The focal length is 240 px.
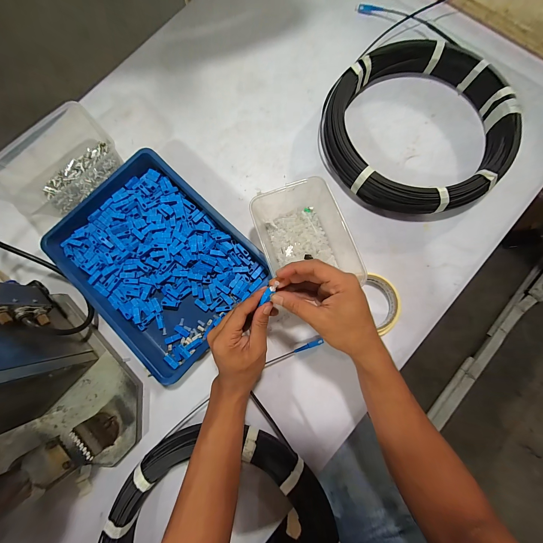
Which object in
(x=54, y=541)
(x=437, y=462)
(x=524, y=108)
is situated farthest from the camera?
(x=524, y=108)

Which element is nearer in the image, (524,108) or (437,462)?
(437,462)

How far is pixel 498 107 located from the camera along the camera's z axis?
0.386 meters

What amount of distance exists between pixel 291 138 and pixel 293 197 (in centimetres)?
12.3

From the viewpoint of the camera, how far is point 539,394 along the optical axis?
1.038 m

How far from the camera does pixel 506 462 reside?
98.9cm

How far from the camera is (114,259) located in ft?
1.271

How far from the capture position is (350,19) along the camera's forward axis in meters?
0.469

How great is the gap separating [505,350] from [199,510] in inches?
54.67

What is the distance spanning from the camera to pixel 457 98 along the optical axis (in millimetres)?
420

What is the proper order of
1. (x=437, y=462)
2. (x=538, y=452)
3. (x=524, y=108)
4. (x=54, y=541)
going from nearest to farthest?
(x=437, y=462) → (x=54, y=541) → (x=524, y=108) → (x=538, y=452)

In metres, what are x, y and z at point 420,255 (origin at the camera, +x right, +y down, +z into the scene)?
(0.245, -0.026, 0.390)

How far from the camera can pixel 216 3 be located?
47.6 cm

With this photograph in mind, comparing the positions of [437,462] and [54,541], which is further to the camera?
[54,541]

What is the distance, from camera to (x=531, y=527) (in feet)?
2.978

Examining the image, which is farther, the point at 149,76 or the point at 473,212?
the point at 149,76

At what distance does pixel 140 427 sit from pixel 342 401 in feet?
1.015

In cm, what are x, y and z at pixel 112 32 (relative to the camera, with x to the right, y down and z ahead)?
(-102.3, -153.5, 153.2)

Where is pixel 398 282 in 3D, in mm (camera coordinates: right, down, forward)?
(205, 17, 386)

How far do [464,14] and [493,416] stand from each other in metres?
1.383

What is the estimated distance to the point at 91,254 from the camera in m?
0.395

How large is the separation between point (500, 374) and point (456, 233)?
3.560 ft

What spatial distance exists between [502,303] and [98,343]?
4.737ft
